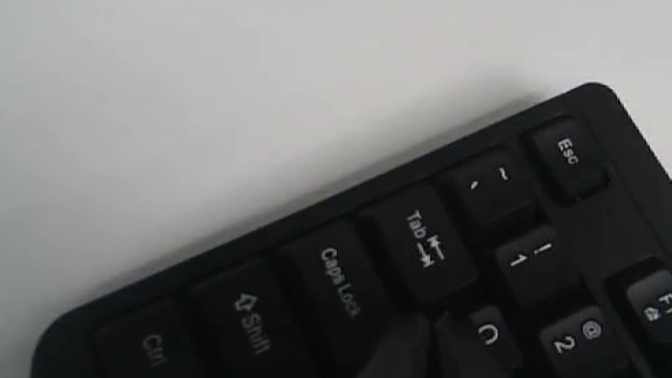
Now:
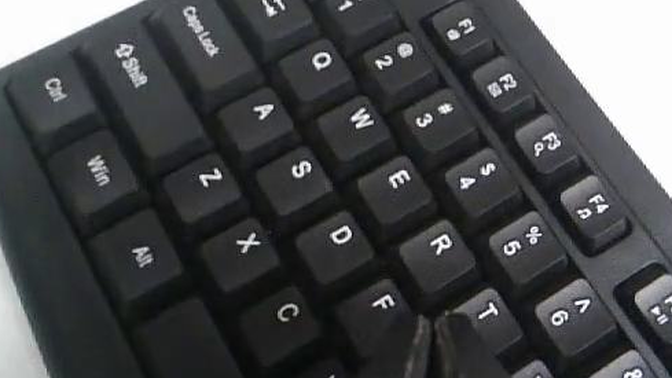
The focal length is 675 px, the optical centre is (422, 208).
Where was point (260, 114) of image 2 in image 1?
out of view
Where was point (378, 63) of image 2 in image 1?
[559, 347]
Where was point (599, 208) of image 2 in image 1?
out of view
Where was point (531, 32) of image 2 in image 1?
out of view
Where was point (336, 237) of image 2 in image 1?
out of view
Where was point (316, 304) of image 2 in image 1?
out of view
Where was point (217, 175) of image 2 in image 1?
out of view
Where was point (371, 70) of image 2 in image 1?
[550, 356]
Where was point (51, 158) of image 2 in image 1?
out of view
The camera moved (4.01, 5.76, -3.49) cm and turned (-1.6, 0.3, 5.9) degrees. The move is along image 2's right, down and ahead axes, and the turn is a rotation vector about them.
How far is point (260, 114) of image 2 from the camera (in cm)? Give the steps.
Same point in image 1: out of view, so can't triangulate
Depth by eye ≈ 16.6 cm
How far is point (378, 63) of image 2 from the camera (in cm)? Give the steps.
Same point in image 1: (559, 347)
Lens distortion: small
With the camera's turn undone = (559, 347) rotated by (1.6, -0.3, -5.9) degrees = (567, 313)
Shift in y = 313 − 63 = 250 px
Pixels from centre = 313 − 208 = 105 px
Depth = (focal length × move down − pixels from centre × move ahead) ÷ shift = (675 × 5.76 − 105 × (-3.49)) ÷ 250 = (3888 − (-366.45)) ÷ 250 = 4254.45 ÷ 250 = 17.0 cm
